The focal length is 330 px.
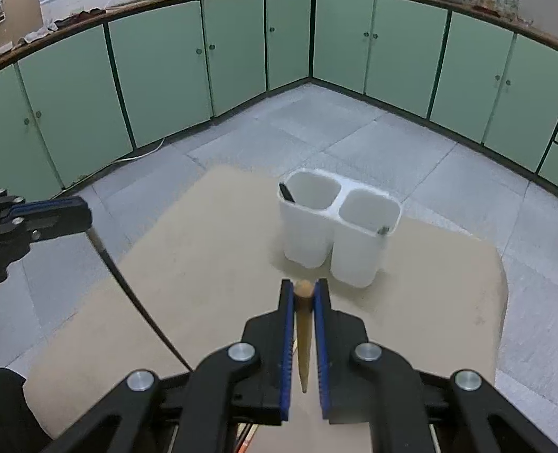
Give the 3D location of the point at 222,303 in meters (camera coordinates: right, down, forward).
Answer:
(-0.079, 0.106, 0.437)

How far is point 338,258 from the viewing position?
425 millimetres

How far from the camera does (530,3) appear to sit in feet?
3.791

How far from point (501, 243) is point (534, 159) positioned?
2.146 feet

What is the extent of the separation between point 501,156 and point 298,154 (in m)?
1.157

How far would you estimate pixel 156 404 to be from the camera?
0.067m

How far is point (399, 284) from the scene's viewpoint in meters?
0.446

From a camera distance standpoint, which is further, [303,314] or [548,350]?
[548,350]

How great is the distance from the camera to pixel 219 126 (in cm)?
179.9

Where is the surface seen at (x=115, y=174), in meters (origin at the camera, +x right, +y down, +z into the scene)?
(-0.850, -0.258, 1.512)

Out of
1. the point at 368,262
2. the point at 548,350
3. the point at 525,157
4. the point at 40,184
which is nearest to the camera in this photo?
the point at 368,262

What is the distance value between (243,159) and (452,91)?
1212 mm

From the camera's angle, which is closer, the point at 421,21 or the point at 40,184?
the point at 40,184

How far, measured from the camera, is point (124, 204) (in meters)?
1.357

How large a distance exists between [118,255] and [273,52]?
4.960 ft

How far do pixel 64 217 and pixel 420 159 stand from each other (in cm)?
165.8

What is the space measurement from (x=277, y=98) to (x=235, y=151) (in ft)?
2.218

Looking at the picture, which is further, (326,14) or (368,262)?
(326,14)

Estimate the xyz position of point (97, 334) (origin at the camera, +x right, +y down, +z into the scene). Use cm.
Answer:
(-26.3, 15.7, 39.6)

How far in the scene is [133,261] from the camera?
1.600 feet

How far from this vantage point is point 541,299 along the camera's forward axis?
0.916 meters

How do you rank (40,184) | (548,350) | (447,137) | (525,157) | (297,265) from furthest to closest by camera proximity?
(447,137), (525,157), (40,184), (548,350), (297,265)

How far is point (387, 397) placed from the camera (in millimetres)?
65
